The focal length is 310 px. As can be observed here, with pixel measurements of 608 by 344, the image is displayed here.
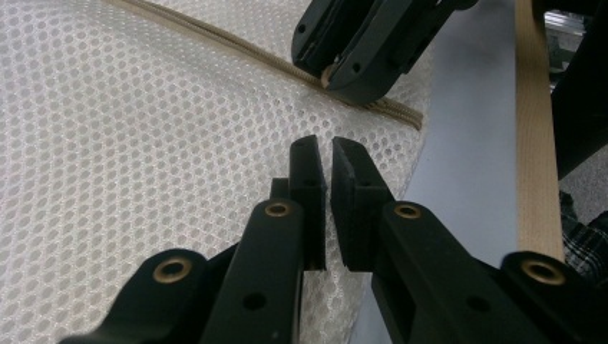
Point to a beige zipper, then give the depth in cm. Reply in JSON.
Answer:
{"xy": [237, 48], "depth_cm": 12.8}

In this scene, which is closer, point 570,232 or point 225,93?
point 225,93

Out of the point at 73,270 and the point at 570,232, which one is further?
the point at 570,232

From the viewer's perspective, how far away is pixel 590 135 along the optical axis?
0.285 metres

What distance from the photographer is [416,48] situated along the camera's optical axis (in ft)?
0.330

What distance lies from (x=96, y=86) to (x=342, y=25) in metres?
0.091

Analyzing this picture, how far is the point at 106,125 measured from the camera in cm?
10.8

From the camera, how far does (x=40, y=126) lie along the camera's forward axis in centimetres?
10.4

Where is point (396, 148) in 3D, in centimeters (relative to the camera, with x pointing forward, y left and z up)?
(11.7, -3.5, 0.9)

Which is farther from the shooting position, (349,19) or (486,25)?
(486,25)

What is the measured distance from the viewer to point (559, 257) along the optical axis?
0.420 ft

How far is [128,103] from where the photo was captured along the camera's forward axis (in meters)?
0.111

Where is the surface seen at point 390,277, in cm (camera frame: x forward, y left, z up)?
(6.6, -1.8, -2.2)

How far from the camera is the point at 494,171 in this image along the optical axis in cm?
12.5

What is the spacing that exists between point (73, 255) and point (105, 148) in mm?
36

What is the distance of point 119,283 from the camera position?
8.6cm

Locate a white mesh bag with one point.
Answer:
(144,135)

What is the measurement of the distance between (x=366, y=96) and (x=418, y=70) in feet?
0.152

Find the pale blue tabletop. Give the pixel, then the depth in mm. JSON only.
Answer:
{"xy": [465, 156], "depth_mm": 127}

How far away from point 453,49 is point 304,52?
93 mm
